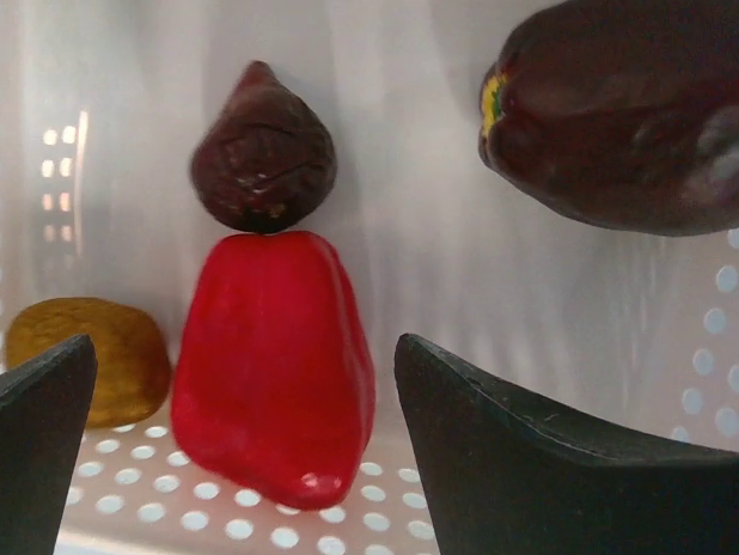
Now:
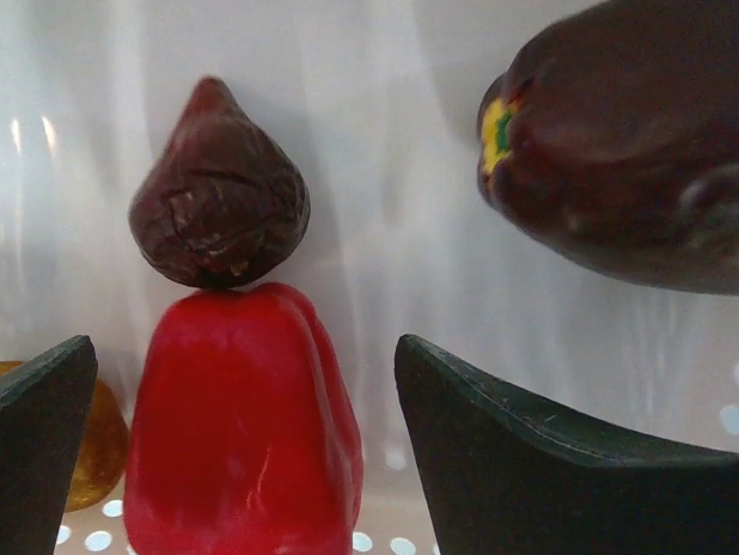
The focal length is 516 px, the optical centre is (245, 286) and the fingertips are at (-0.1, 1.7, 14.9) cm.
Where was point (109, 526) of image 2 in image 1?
[154, 442]
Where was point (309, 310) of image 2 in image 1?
[333, 251]
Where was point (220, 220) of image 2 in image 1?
[265, 163]
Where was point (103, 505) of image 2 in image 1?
[148, 427]
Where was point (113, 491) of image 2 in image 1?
[159, 410]
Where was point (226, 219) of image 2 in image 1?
[270, 162]
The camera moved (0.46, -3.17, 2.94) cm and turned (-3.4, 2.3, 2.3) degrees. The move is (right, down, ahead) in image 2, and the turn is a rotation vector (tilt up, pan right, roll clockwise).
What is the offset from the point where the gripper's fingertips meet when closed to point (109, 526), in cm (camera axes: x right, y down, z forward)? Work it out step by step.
In image 1: (154, 442)
Lens distortion: small
Corrected for the turn = (154, 442) rotated by (3.4, -2.3, -2.3) degrees = (140, 414)
Parallax in y = 414 - 526 = -112 px
Pixels from centre = 414 - 286 = 128 px
Depth = (focal length × move down - pixels from centre × move ahead) / parallax = (516 × (-3.17) - 128 × 2.94) / (-112) = (-1635.72 - 376.32) / (-112) = -2012.04 / (-112) = 18.0 cm
Right of the camera = (x - centre x) × depth / focal length = (109 - 245) × 18.0 / 516 = -4.7 cm
Down from the camera = (y - centre y) × depth / focal length = (526 - 286) × 18.0 / 516 = 8.4 cm
Offset = (right, down, depth) - fingertips = (-4.7, 8.4, 18.0) - (-0.1, 1.7, 14.9) = (-4.6, 6.7, 3.1) cm
Would the fingertips close on that exact spot? no
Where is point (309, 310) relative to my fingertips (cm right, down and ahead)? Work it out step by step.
In image 1: (333, 251)
Lens distortion: small
Corrected for the turn = (333, 251) rotated by (3.4, -2.3, -2.3) degrees = (310, 217)
Parallax in y = 217 - 310 = -93 px
Pixels from centre = 217 - 286 = -69 px
Depth = (focal length × move down - pixels from centre × move ahead) / parallax = (516 × (-3.17) - (-69) × 2.94) / (-93) = (-1635.72 - (-202.86)) / (-93) = -1432.86 / (-93) = 15.4 cm
Right of the camera = (x - centre x) × depth / focal length = (309 - 245) × 15.4 / 516 = 1.9 cm
Down from the camera = (y - centre y) × depth / focal length = (310 - 286) × 15.4 / 516 = 0.7 cm
Offset = (right, down, depth) - fingertips = (1.9, 0.7, 15.4) - (-0.1, 1.7, 14.9) = (2.0, -1.0, 0.5) cm
Would the fingertips close on that exact spot? maybe
